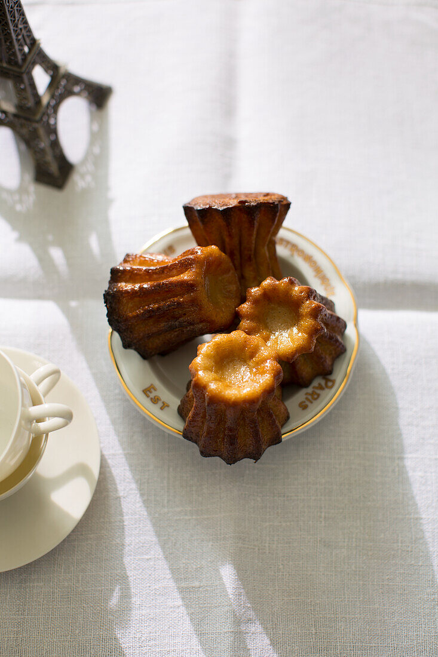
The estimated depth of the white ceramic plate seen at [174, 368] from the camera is three hundred seventy-seven millimetres.
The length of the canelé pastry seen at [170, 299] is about sixty-two millimetres.
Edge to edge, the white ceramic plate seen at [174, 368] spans one hundred eighteen millimetres.
